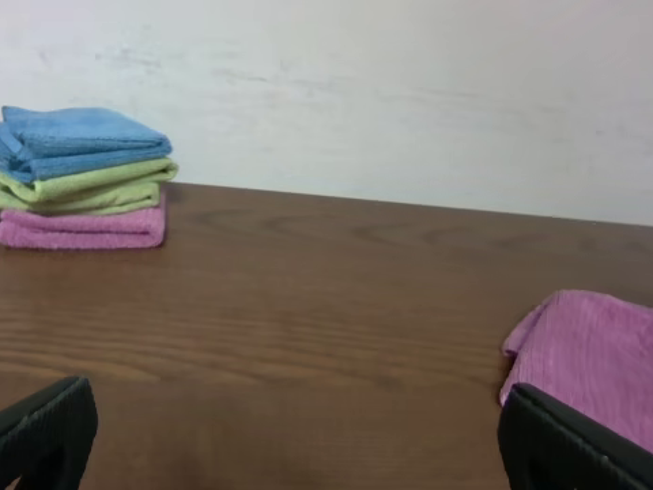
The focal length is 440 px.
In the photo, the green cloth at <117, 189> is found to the left of the gripper.
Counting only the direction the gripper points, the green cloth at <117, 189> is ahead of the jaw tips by 37 centimetres.
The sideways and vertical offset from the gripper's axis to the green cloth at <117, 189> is 19 centimetres left and 8 centimetres down.
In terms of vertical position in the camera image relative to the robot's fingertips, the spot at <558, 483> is further down.
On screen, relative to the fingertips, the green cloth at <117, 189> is higher.
